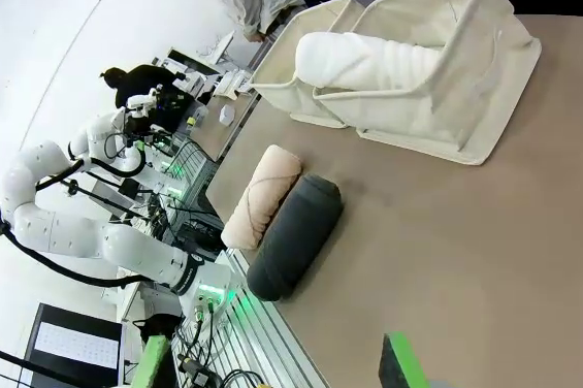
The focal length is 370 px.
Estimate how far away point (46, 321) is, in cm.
114.7
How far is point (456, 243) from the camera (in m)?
0.387
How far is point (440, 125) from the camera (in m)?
0.363
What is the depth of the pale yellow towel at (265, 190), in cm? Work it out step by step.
True size ≈ 21.1 cm
Endpoints: (234, 247), (288, 152)
Apparent size = √((288 − 234)² + (247 − 152)²) = 109 px
Distance from the camera = focal length × true size / apparent size = 370 × 21.1 / 109 = 71.6 cm
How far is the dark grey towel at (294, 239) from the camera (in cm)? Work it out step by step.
True size ≈ 20.7 cm
Endpoints: (259, 298), (328, 182)
Apparent size = √((328 − 259)² + (298 − 182)²) = 135 px
Distance from the camera = focal length × true size / apparent size = 370 × 20.7 / 135 = 56.7 cm
